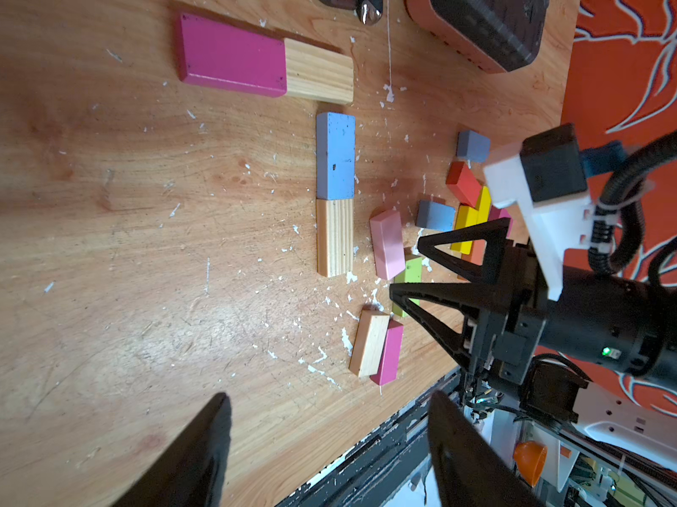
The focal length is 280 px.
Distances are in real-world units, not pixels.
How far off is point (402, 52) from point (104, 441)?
1.146ft

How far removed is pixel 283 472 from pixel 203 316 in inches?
6.52

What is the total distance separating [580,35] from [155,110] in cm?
85.3

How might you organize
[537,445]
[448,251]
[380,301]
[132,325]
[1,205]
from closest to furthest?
[1,205] → [132,325] → [380,301] → [448,251] → [537,445]

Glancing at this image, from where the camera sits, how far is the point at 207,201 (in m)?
0.171

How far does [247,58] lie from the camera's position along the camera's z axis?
0.160m

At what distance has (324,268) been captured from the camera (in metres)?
0.232

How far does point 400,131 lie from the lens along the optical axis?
27.8 centimetres

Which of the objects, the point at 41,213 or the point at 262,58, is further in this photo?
the point at 262,58

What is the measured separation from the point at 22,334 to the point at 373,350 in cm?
25.0

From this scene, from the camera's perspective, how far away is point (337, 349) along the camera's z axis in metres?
0.273

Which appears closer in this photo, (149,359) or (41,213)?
(41,213)

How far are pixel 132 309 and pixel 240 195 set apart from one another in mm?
88

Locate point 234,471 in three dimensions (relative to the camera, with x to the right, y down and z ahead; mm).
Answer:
(-81, 157, 220)

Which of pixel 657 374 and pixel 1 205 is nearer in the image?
pixel 1 205

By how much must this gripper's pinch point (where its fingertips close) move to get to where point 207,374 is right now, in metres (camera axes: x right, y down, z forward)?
(-0.086, 0.029, 0.095)

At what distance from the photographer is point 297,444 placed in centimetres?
26.0

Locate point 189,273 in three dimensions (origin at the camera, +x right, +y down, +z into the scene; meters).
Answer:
(-0.092, 0.011, 0.172)

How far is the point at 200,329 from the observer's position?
0.183m

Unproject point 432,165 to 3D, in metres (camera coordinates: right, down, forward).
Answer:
(0.105, -0.093, 0.323)

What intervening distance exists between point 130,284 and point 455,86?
1.186ft

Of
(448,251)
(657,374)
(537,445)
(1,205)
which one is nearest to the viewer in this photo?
(1,205)

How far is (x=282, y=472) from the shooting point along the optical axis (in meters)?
0.255

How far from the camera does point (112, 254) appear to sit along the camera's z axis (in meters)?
0.145

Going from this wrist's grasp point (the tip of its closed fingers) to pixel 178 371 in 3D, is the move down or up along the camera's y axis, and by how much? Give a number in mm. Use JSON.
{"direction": "down", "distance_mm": 22}

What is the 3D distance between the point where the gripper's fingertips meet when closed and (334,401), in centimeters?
20.8

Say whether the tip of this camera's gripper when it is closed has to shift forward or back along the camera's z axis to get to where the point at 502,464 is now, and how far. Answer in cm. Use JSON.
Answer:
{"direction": "back", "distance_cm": 2.8}
